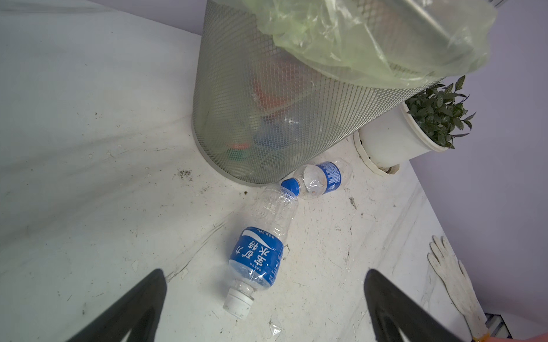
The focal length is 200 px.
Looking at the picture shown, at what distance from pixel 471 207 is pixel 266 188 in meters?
0.649

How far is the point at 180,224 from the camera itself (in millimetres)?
265

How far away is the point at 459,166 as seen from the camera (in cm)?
62.6

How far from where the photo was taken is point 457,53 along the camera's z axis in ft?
0.365

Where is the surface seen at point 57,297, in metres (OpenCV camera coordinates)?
(-0.214, 0.117, 0.186)

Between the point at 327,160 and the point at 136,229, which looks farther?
the point at 327,160

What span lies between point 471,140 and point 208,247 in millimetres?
772

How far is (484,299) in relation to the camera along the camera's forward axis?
1.924 ft

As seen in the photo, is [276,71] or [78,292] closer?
[276,71]

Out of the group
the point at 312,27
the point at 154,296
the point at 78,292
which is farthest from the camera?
the point at 78,292

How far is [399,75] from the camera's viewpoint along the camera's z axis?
12.5 cm

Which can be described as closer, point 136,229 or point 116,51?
point 136,229

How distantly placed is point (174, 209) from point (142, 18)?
1.178 feet

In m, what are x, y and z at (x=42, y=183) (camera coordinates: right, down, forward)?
(-0.261, 0.013, 0.211)

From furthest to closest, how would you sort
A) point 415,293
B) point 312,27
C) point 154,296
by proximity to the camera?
point 415,293 > point 312,27 > point 154,296

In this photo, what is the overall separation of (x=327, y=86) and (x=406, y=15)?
0.192 ft

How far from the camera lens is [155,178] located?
0.271 metres

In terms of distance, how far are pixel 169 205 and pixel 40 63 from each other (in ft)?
0.825

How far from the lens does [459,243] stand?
0.629m

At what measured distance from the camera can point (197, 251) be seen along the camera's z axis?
26.2 centimetres

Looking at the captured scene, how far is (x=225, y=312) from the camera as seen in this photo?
9.89 inches

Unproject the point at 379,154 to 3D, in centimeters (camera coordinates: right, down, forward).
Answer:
(26.9, -4.1, 51.6)

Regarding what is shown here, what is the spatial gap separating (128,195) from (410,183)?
70.4 cm
